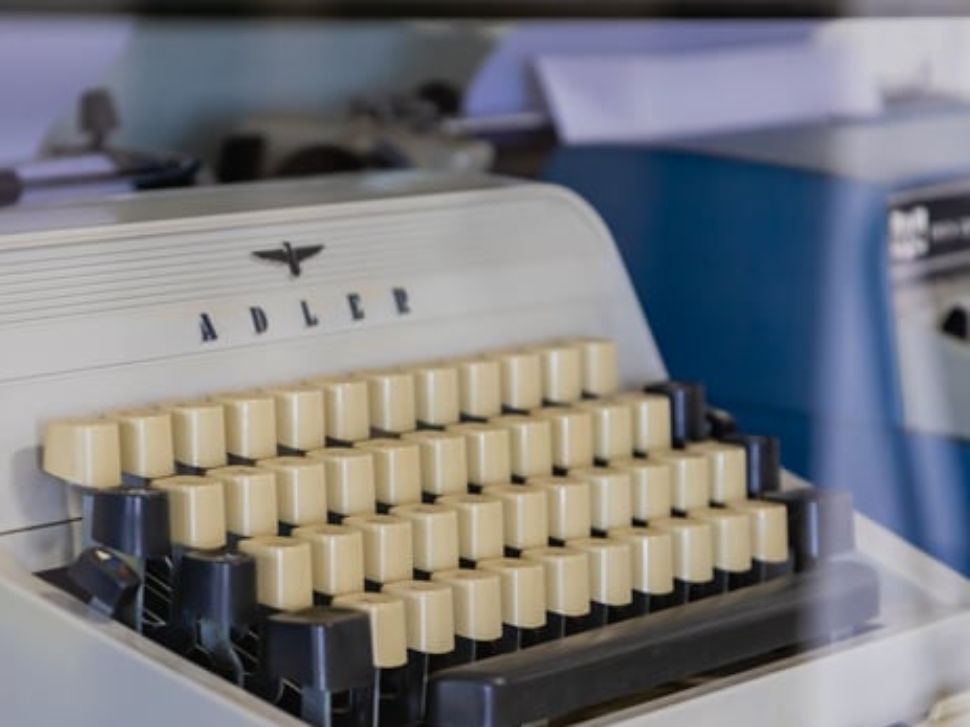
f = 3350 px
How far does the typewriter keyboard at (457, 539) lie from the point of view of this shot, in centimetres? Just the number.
107.9
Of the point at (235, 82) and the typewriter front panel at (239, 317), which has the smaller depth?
typewriter front panel at (239, 317)
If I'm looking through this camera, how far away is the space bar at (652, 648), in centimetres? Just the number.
105.8
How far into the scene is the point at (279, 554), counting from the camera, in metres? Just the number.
1.009
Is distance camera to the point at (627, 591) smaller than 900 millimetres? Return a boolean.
false
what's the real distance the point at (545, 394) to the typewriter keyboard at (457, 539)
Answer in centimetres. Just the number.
13.2
